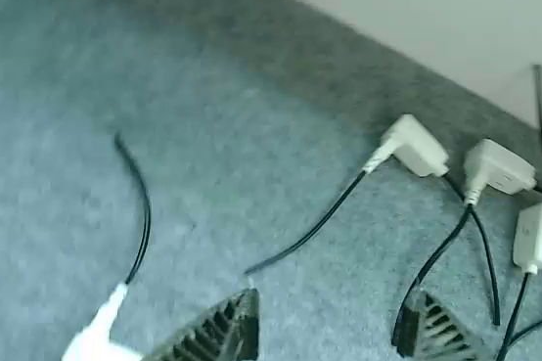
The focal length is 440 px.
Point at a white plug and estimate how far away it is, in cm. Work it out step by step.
Pixel: (406, 140)
Endpoints: (405, 165), (408, 115)
Span in the image = √((408 − 405)² + (165 − 115)²) = 50 px
True span ≈ 4.1 cm
Distance = focal length × true span ÷ span in the image = 440 × 4.1 ÷ 50 = 36.1 cm
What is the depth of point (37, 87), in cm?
34.5
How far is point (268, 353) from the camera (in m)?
0.31
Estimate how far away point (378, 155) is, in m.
0.35
